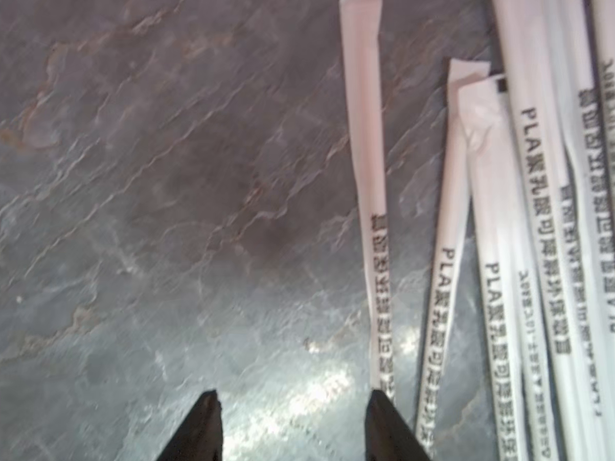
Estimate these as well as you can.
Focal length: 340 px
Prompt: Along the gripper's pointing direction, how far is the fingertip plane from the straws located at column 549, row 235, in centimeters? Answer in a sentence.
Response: In the pointing direction, the distance still to close between the jaws and the straws located at column 549, row 235 is 5.8 cm.

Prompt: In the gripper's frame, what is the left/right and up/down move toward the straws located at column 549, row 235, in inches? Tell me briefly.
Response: Go 4.0 in to the right and 0.8 in up.

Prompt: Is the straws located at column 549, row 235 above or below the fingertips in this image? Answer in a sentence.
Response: In the image, the straws located at column 549, row 235 is above the fingertips.

